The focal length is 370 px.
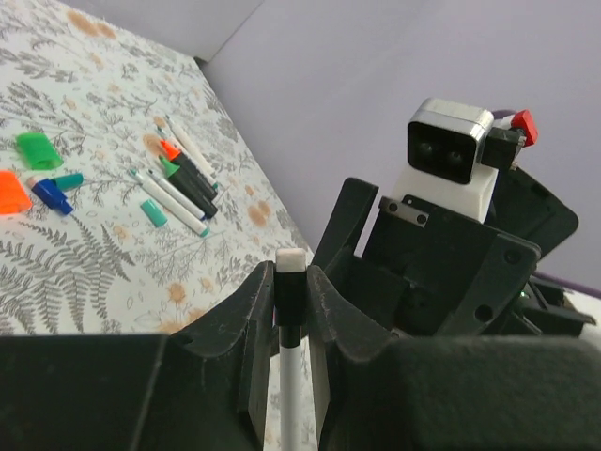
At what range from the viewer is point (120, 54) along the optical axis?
0.525 m

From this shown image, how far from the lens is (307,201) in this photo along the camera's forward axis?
717mm

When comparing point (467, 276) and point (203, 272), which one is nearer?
point (467, 276)

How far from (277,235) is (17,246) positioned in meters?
0.376

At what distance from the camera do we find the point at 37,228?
11.50 inches

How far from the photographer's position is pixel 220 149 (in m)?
0.606

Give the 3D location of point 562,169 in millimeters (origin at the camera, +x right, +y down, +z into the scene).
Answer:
(401, -88, 540)

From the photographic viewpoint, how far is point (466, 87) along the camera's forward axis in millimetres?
584

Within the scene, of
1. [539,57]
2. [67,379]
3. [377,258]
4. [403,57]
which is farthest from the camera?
[403,57]

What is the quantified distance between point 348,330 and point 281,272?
0.199 ft

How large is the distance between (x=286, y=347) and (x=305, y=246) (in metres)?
0.521

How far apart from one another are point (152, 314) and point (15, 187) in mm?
150

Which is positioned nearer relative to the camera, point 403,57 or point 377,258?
point 377,258

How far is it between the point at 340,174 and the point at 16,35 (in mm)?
495

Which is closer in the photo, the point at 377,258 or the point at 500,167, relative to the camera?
the point at 500,167

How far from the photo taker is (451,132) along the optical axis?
202mm

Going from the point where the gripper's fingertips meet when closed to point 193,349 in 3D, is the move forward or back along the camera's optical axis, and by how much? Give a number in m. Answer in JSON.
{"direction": "back", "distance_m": 0.083}

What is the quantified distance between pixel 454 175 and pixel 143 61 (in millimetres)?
524

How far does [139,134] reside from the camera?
46.0 centimetres

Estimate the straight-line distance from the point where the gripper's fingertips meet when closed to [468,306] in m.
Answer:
0.100

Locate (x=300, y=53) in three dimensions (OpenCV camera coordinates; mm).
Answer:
(15, -330, 690)

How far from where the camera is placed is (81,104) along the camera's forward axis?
407 millimetres

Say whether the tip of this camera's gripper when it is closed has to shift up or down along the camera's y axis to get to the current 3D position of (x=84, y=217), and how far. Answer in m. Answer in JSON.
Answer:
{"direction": "up", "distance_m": 0.028}

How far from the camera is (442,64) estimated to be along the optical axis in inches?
23.45

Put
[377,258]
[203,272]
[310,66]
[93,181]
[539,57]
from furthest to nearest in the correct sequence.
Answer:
1. [310,66]
2. [539,57]
3. [203,272]
4. [93,181]
5. [377,258]

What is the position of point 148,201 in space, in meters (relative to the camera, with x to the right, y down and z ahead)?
(-0.156, -0.029, 0.396)

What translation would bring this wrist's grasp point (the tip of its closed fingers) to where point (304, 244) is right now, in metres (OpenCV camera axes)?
(0.022, 0.011, 0.517)
